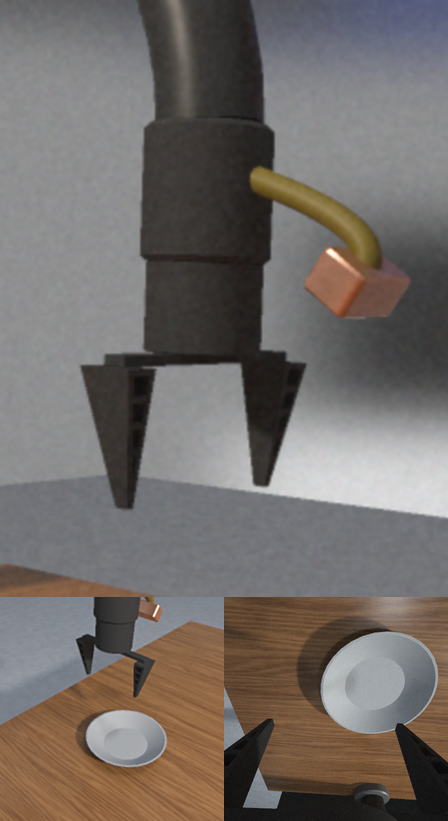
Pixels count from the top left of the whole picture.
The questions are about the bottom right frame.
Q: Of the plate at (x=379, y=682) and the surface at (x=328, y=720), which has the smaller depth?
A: Going with the plate at (x=379, y=682).
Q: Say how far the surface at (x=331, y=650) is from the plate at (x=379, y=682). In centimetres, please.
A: It comes to 8.0 centimetres.
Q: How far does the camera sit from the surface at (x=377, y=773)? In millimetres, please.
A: Roughly 362 millimetres.
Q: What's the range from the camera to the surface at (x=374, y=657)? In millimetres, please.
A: I'd say 201 millimetres.
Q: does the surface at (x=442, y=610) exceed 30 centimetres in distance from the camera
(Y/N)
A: N
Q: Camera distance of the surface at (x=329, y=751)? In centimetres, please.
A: It's 32.1 centimetres away.
